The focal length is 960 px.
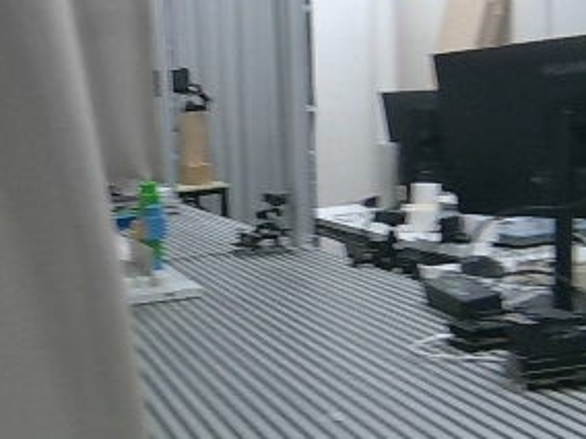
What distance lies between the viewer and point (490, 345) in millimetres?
1270

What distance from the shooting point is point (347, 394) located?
1112mm

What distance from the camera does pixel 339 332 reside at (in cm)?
137.9

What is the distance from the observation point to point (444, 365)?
1197 millimetres

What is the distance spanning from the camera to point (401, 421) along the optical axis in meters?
1.03

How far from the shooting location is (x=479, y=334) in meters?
1.28

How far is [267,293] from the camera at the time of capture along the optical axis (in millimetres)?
1679

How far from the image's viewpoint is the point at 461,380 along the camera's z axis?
114.3 cm

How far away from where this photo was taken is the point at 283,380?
117.2 cm
